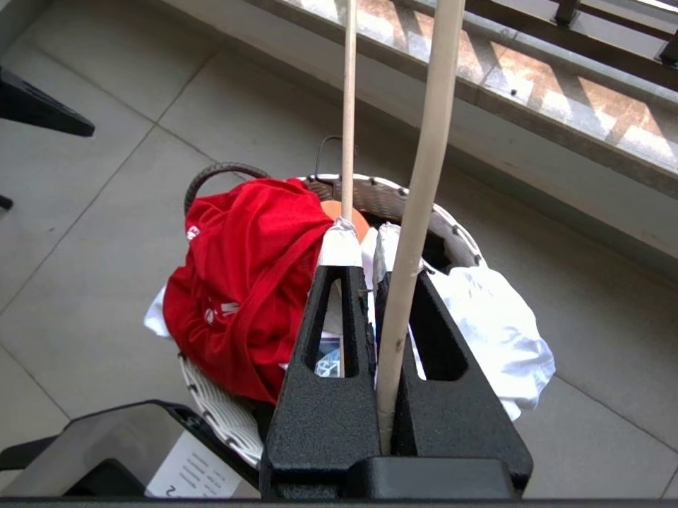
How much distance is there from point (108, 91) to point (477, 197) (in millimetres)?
907

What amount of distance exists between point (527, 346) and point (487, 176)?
0.464 meters

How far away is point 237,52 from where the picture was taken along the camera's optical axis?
3.432 ft

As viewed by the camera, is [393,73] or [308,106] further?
[308,106]

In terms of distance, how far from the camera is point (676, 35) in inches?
19.22

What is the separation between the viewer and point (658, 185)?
1.824 ft

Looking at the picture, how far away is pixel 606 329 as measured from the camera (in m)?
0.745

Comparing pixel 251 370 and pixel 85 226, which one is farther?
pixel 85 226

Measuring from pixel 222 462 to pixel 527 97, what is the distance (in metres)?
0.596

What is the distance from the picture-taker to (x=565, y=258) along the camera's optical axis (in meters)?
0.788

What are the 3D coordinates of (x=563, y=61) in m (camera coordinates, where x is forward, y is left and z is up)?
(0.592, -0.286, 0.247)

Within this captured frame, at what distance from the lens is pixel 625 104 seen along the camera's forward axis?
22.18 inches

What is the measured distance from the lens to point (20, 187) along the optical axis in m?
1.077

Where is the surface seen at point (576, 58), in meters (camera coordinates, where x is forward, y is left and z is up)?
(0.592, -0.303, 0.251)

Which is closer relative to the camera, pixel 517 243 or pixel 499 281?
pixel 499 281

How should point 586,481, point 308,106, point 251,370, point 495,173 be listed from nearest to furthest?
1. point 251,370
2. point 586,481
3. point 495,173
4. point 308,106

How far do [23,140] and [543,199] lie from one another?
1.191 meters

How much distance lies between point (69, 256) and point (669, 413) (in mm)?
1146

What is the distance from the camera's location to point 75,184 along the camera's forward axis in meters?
1.045

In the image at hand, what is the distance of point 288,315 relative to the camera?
44.7 centimetres

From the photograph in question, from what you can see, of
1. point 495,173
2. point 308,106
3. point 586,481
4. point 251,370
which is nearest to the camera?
point 251,370

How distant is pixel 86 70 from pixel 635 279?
1.292m

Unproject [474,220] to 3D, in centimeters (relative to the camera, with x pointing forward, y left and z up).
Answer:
(84.7, -24.6, 6.2)
